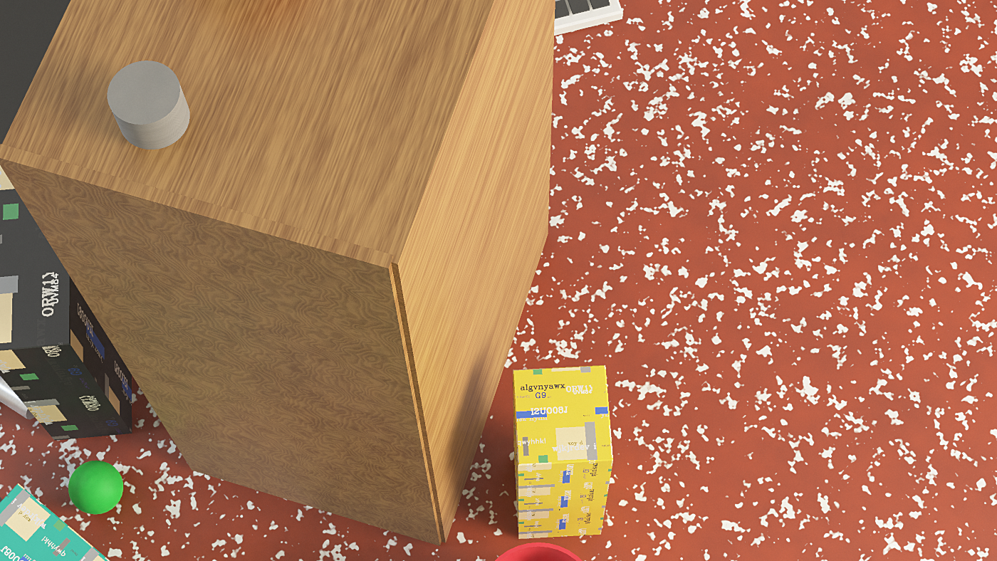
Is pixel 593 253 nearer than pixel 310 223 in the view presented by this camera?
No

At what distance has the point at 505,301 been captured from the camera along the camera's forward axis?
4.264 ft

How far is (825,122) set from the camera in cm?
149.7

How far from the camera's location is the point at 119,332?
108.6 centimetres

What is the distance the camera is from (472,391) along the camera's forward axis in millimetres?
1257

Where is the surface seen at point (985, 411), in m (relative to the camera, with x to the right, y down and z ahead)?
(0.399, 0.108, 1.391)

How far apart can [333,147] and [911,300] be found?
716 millimetres

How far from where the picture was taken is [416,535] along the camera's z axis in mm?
1344

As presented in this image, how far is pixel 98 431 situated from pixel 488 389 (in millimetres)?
322

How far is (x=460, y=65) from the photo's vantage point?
0.884 metres

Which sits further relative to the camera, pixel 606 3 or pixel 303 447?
pixel 606 3

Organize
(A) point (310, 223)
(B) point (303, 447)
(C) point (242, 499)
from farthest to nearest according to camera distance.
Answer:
1. (C) point (242, 499)
2. (B) point (303, 447)
3. (A) point (310, 223)

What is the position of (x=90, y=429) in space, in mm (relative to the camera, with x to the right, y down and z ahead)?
(-331, 121, 1375)

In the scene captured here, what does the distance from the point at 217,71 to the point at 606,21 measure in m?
0.707

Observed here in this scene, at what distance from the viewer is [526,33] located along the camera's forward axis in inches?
40.87

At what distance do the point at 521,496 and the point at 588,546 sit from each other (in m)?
0.135

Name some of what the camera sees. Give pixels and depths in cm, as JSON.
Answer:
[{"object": "cylinder", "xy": [149, 105], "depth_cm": 84.6}]

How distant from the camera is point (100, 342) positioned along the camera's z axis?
1.304 m
